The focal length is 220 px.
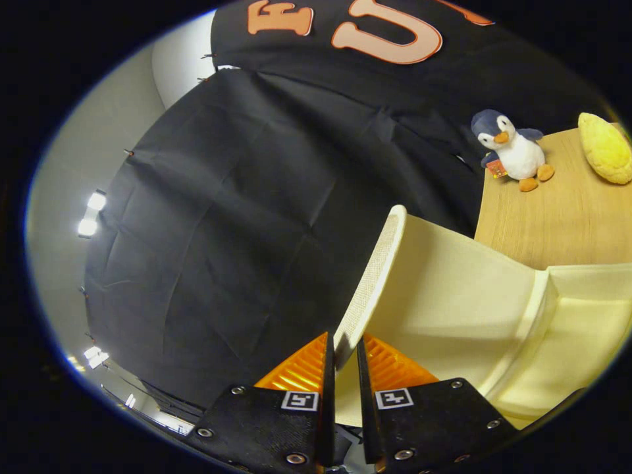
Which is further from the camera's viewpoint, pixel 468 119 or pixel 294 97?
pixel 294 97

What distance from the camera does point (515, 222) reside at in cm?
34.2

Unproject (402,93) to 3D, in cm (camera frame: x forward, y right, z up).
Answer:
(56.6, 28.6, 60.0)

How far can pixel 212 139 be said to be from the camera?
2.360 feet

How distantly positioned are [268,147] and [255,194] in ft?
0.716

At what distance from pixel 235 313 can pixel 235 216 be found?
40.0 cm

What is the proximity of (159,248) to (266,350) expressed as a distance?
0.617 metres

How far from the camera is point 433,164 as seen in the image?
757mm

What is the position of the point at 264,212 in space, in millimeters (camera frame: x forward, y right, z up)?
(747, -181, 100)

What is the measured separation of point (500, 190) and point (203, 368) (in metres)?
1.316

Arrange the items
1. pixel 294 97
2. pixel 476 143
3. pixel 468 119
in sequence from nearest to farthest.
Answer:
1. pixel 468 119
2. pixel 476 143
3. pixel 294 97

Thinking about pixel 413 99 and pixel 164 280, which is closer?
pixel 413 99

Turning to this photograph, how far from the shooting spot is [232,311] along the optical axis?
717 mm

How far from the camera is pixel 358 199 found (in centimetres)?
79.7

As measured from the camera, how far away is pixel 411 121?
0.675 metres

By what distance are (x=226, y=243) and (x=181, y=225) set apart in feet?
0.667

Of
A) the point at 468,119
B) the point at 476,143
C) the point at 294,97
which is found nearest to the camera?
the point at 468,119

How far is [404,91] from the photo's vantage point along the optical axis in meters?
0.552

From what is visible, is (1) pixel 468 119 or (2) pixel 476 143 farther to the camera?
(2) pixel 476 143

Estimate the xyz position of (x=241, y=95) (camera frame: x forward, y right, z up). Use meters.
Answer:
(0.716, -0.355, 0.719)

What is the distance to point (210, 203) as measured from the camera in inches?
28.39

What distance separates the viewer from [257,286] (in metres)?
0.736

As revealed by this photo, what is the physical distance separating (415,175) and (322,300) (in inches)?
26.77
